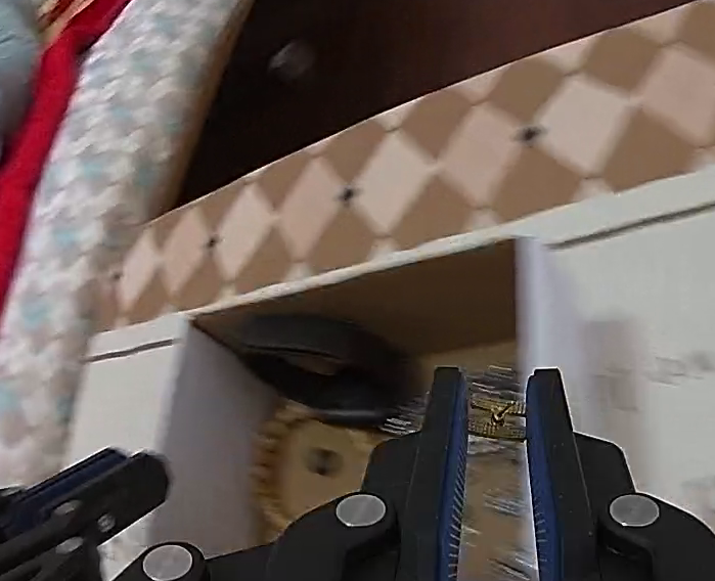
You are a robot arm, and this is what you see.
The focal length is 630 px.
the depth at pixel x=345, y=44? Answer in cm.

141.5 cm

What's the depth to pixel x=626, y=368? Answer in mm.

245 mm

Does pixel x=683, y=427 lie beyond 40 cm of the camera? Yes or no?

No

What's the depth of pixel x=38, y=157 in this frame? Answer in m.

0.683 m

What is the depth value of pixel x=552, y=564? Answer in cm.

7.0 cm

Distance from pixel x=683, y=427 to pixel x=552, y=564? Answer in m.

0.182 m

